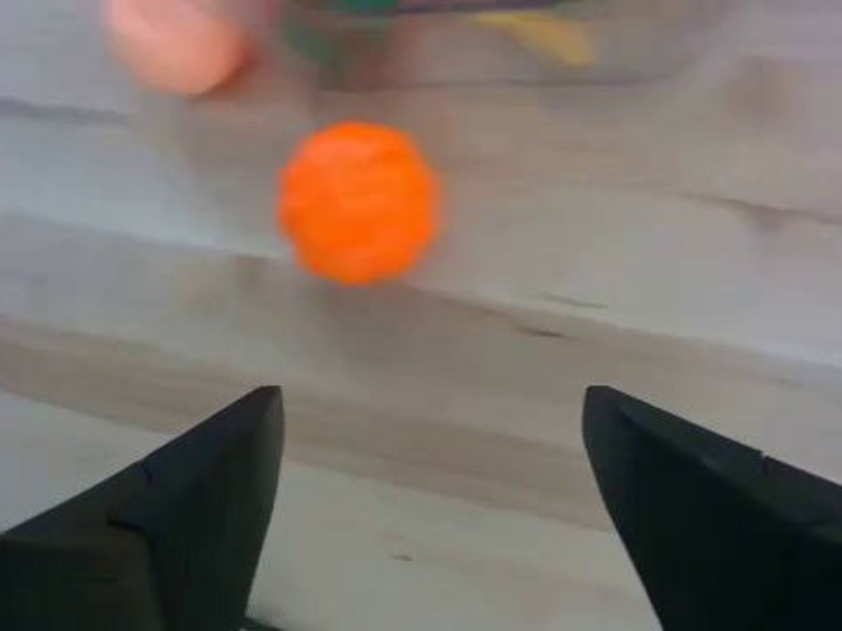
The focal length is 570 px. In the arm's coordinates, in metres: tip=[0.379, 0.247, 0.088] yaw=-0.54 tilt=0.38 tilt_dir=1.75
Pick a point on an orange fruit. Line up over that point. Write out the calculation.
Orange fruit: at (360, 200)
Where the gripper would land: (495, 349)
Gap right in the image ~ -0.037 m
Gap up in the image ~ 0.049 m
Image right, in the arm's axes = (cos(yaw), sin(yaw)) = (cos(-0.54), sin(-0.54)) = (0.858, -0.514)
Image up, in the arm's axes = (-sin(yaw), cos(yaw)) = (0.514, 0.858)
Move = gap right * image right + gap up * image up = -0.037 * (0.858, -0.514) + 0.049 * (0.514, 0.858) = (-0.007, 0.061) m
New position = tip + move = (0.379, 0.247) + (-0.007, 0.061) = (0.372, 0.308) m
Distance to move = sqrt((-0.007)**2 + 0.061**2) = 0.061 m
Lined up already (within 0.02 m)? 0.061 >= 0.02, so no
